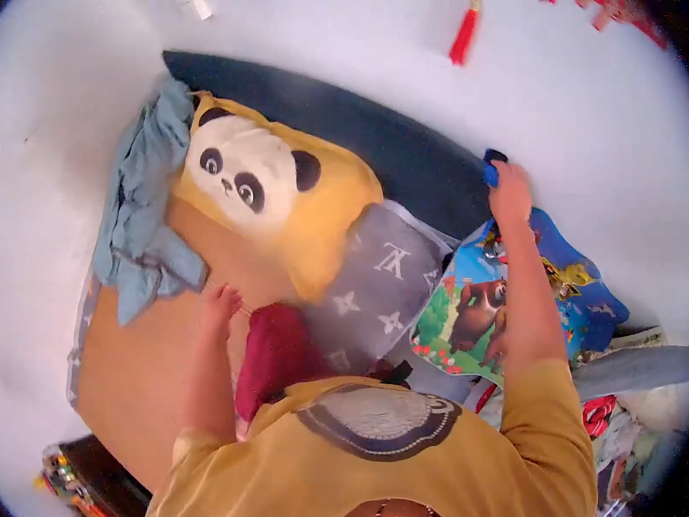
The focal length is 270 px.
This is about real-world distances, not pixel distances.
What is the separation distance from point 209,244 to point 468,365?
0.93 meters

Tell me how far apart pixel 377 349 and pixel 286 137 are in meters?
0.70

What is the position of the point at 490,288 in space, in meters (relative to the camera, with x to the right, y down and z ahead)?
(0.447, 0.090, 0.718)

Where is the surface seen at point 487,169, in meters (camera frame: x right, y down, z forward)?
(0.300, -0.181, 0.469)

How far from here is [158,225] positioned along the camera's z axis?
798 millimetres

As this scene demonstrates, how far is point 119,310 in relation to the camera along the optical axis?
0.84 metres

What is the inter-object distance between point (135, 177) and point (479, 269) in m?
1.23

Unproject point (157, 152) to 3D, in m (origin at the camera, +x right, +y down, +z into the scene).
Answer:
(-0.657, -0.379, 0.712)

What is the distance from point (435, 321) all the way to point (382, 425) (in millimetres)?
532

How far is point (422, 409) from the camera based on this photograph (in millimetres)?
267

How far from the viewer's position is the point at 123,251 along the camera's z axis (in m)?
0.81

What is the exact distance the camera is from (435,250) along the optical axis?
2.661 ft

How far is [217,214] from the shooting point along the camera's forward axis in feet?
2.53

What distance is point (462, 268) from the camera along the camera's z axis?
0.73 metres

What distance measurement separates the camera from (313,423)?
0.772 ft

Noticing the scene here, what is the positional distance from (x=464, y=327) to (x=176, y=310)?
3.273 feet

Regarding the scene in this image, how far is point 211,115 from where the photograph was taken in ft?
2.27
